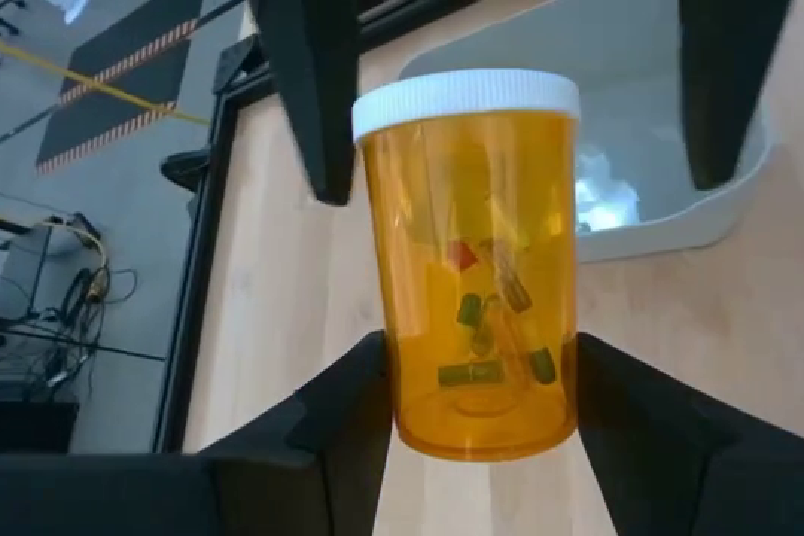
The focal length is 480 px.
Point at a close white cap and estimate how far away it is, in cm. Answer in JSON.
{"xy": [481, 90], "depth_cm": 7.7}
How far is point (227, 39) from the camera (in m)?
2.394
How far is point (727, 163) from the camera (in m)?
0.082
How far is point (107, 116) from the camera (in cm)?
280.8
